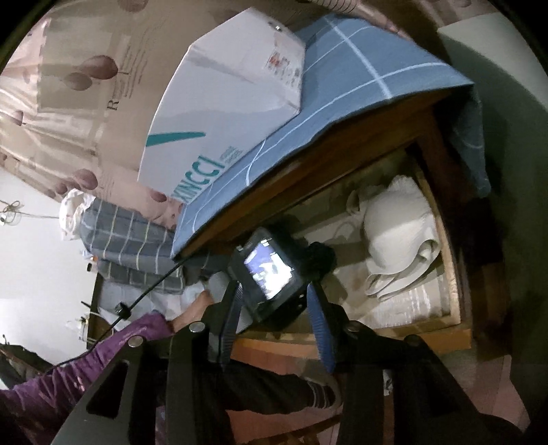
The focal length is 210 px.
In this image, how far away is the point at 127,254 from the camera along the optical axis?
89.8 centimetres

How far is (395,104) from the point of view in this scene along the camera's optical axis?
0.090 metres

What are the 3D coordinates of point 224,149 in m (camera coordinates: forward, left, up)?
(0.218, 0.054, 0.093)

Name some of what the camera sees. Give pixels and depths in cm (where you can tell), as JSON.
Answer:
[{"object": "white XINCCI box", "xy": [223, 102], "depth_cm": 15.7}, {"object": "open wooden drawer", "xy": [455, 274]}, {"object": "blue checked cloth", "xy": [360, 85], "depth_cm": 10.4}]

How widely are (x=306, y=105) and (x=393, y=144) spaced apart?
0.289 ft

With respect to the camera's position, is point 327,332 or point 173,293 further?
point 173,293

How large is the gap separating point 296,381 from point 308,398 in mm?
59

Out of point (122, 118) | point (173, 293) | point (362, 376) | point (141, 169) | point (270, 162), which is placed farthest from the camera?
point (173, 293)

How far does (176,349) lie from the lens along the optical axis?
0.204 ft

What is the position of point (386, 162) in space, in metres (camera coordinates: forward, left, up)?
(0.310, -0.194, 0.120)

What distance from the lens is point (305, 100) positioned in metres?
0.160

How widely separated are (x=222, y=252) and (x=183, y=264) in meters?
0.090

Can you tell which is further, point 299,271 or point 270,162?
point 299,271

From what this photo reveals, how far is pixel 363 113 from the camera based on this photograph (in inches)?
3.96

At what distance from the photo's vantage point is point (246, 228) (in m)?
0.334

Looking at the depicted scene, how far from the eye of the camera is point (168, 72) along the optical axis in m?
0.375

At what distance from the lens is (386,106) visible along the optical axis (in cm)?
9.6

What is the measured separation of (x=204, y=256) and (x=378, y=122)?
0.413 metres
